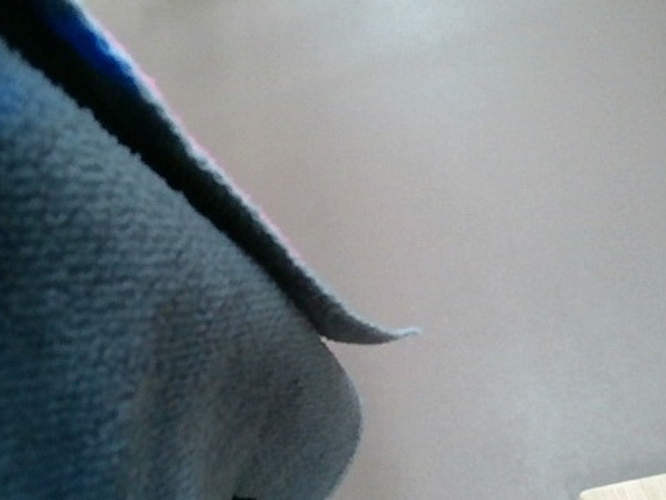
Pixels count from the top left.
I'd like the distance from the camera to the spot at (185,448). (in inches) About 4.5 inches from the camera.
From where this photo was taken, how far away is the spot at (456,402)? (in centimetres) Maybe 42.2 centimetres.
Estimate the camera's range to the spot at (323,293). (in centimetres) Maybe 14.0 centimetres.
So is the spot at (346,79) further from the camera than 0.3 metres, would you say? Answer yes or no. yes
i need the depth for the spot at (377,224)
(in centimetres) Around 51.4 centimetres.
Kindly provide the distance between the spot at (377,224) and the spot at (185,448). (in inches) About 16.1 inches.
